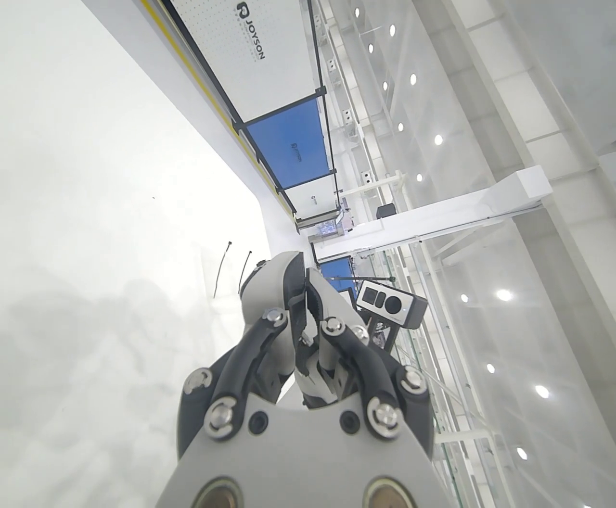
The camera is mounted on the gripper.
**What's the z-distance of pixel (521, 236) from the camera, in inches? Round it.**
It's roughly 105 in from the lens.

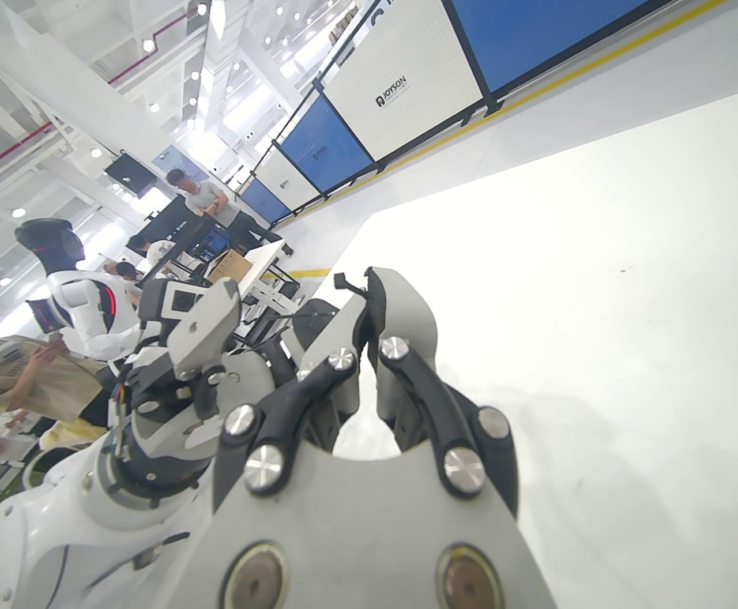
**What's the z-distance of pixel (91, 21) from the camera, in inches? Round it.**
It's roughly 126 in from the lens.

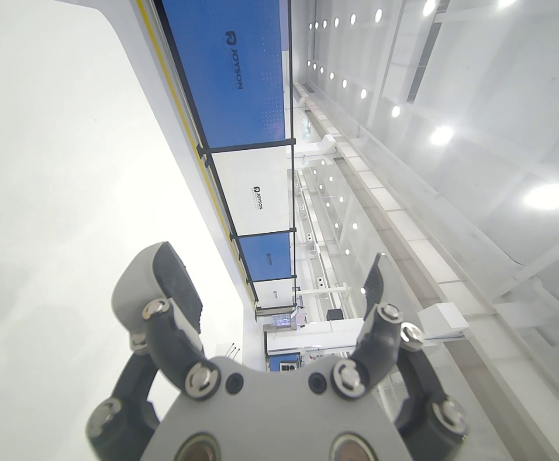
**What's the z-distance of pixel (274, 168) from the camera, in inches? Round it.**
It's roughly 80 in from the lens.

